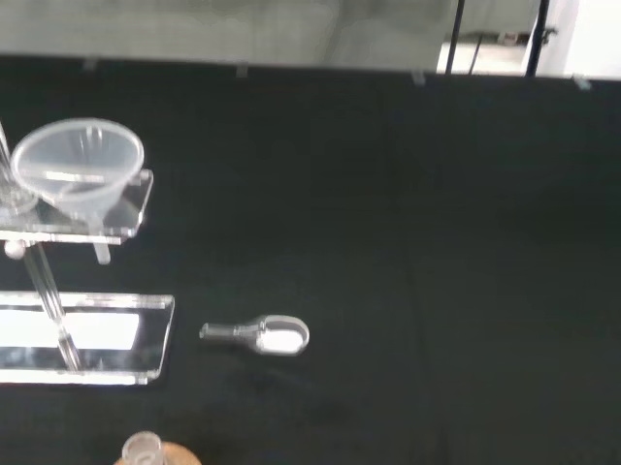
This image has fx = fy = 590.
Compared with the surface at column 535, row 289, is the surface at column 505, row 89 closer to the camera?
Answer: No
Give the pixel coordinates of the small scoop. (Use N/A if it's out of view.)
Answer: column 257, row 335
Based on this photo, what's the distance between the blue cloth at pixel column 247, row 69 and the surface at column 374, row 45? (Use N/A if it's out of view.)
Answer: N/A
Please compare the surface at column 254, row 279 and the surface at column 371, row 121 and say which is nearer to the camera.
Answer: The surface at column 254, row 279
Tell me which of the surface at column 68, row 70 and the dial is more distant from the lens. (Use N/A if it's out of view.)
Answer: N/A
